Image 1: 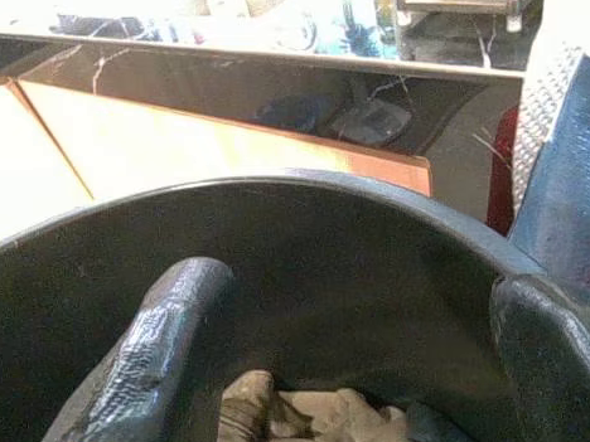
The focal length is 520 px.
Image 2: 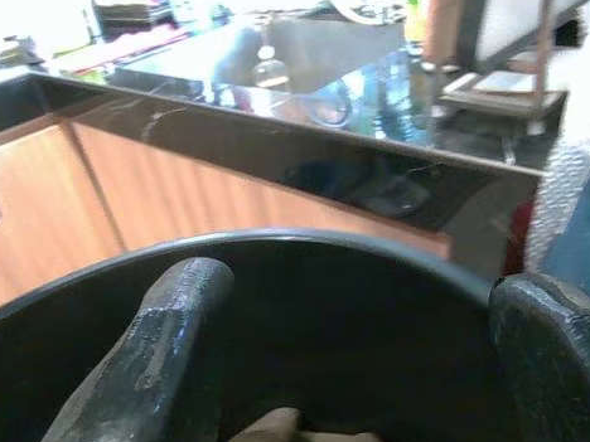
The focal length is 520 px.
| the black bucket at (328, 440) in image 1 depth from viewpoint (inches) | 10.6 |
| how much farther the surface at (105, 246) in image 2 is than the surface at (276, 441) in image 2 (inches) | 35.7 |
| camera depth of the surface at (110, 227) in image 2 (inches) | 48.1 |
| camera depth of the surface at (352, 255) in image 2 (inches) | 9.9 |
